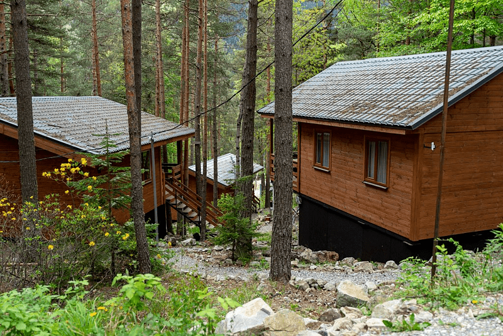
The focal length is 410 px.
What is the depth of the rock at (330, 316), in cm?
642.6
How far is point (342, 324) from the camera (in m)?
5.301
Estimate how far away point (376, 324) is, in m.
4.867
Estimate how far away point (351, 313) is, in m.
6.320
